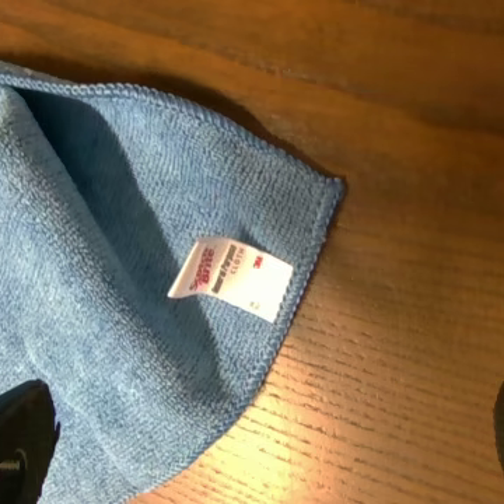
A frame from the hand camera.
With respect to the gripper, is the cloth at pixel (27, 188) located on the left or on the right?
left
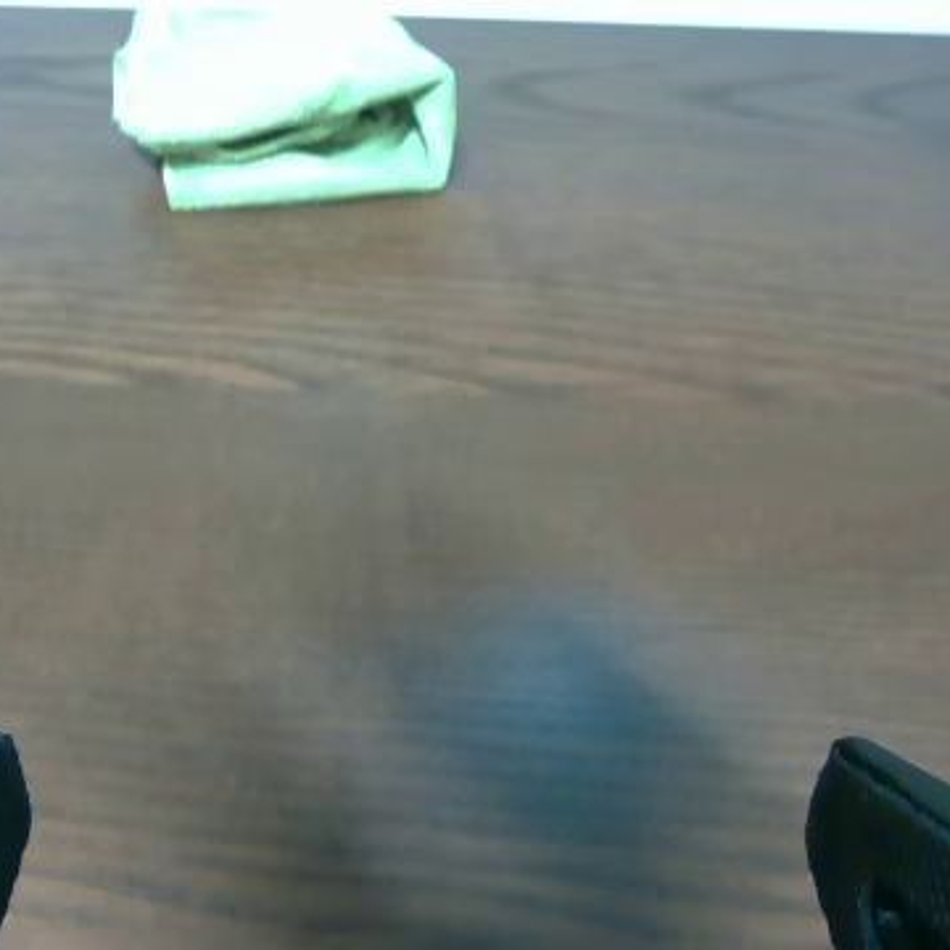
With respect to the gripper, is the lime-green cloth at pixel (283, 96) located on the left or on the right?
left
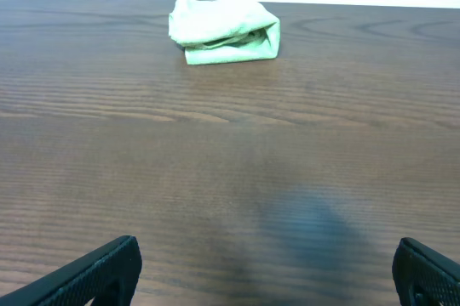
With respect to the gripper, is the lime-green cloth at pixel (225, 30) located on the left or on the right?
left
